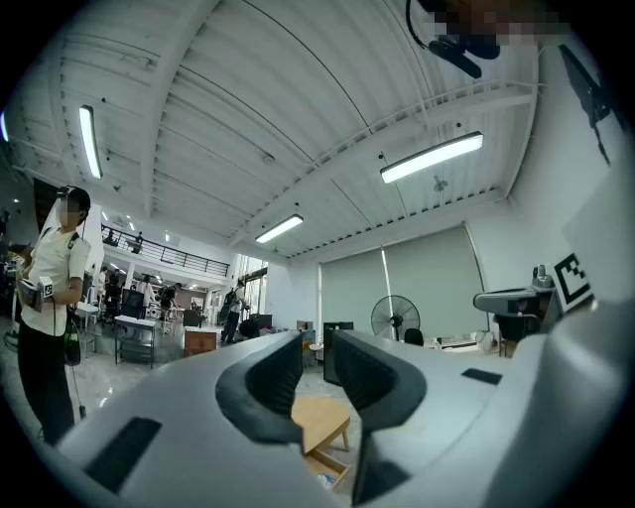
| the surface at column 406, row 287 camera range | 2.724 meters. |
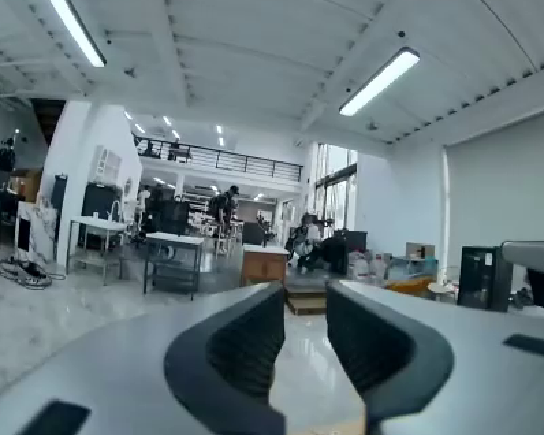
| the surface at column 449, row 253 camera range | 2.520 meters. |
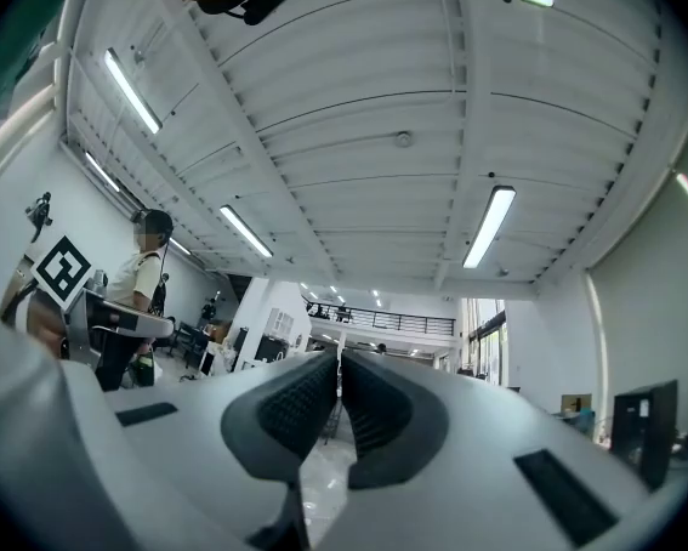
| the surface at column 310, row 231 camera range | 2.614 meters. |
